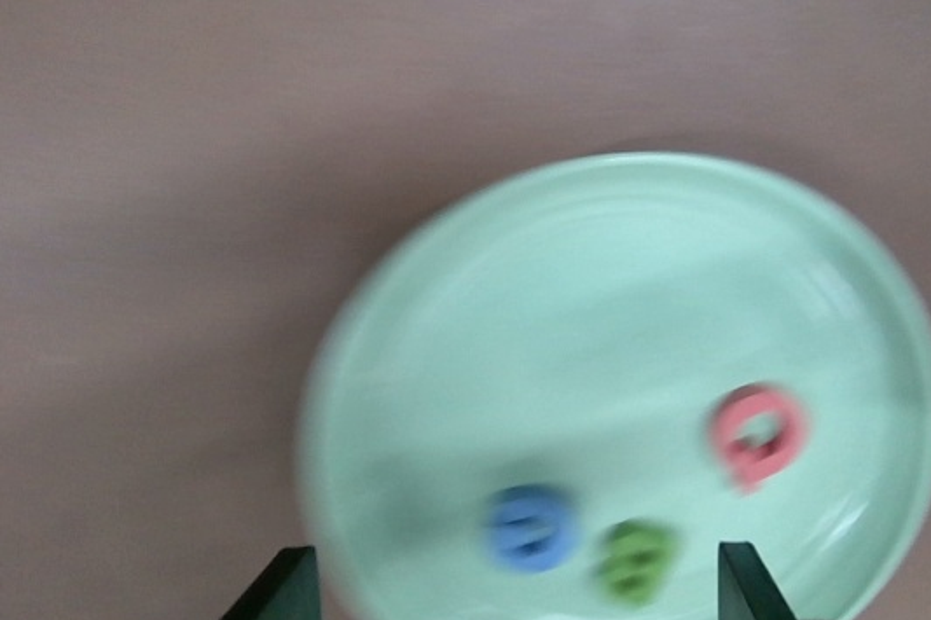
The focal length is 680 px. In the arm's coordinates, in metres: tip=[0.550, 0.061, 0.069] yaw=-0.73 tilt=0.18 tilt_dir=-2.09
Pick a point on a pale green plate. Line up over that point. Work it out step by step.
Pale green plate: pixel (556, 336)
Going straight down, the gripper lands at: (521, 426)
Error right in the picture ≈ 0.012 m
Error up in the picture ≈ 0.033 m
Picture right, in the arm's axes = (cos(yaw), sin(yaw)) = (cos(-0.73), sin(-0.73)) = (0.745, -0.667)
Picture up, in the arm's axes = (-sin(yaw), cos(yaw)) = (0.667, 0.745)
Move = error right × picture right + error up × picture up = 0.012 × (0.745, -0.667) + 0.033 × (0.667, 0.745) = (0.031, 0.017) m
Target = tip + move = (0.550, 0.061) + (0.031, 0.017) = (0.581, 0.078) m
Distance to move = √(0.031² + 0.017²) = 0.035 m
Lined up to begin with (within 0.02 m)? 0.035 ≥ 0.02, so no
